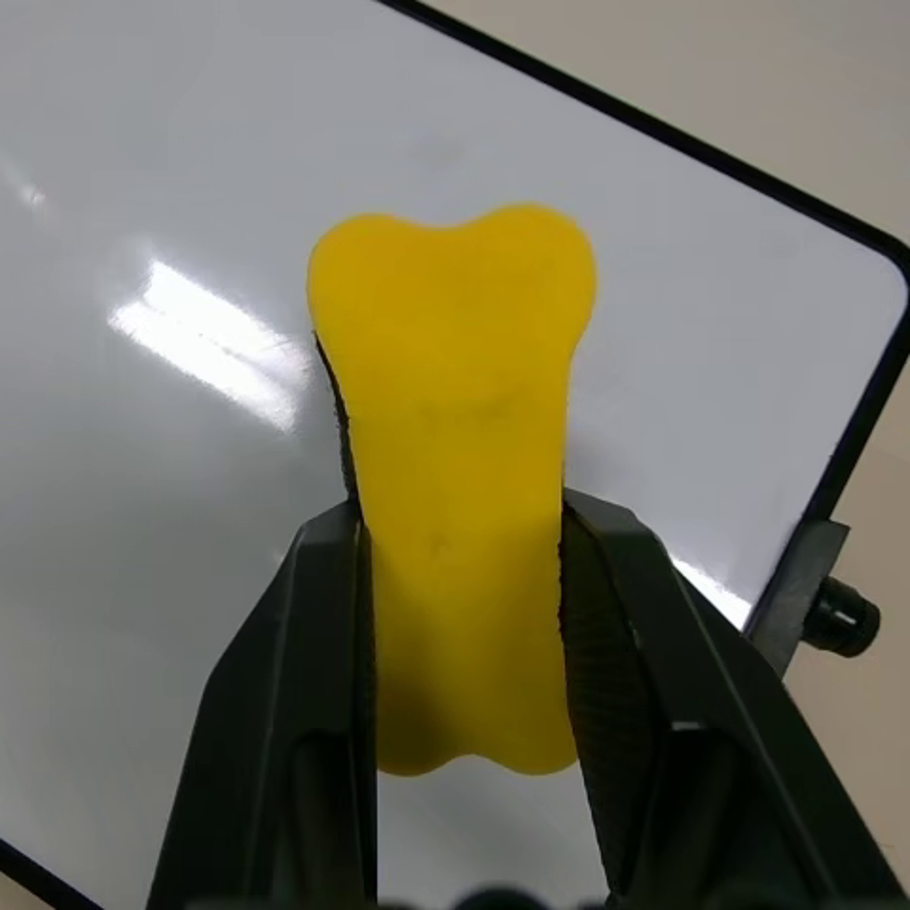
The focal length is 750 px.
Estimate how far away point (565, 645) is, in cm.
9.3
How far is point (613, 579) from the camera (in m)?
0.076
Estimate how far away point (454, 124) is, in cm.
15.7
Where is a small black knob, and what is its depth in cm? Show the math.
Position in the image: (842, 620)
Edge pixels: (812, 606), (875, 638)
Size in pixels = √((875 - 812)² + (638 - 606)²) = 71 px
Real size ≈ 1.3 cm
Depth = focal length × real size / size in pixels = 750 × 1.3 / 71 = 13.7 cm
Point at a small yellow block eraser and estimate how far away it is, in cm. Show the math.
Position in the image: (452, 327)
Edge pixels: (452, 229), (459, 756)
Size in pixels = √((459 - 452)² + (756 - 229)²) = 527 px
Real size ≈ 6.6 cm
Depth = focal length × real size / size in pixels = 750 × 6.6 / 527 = 9.4 cm
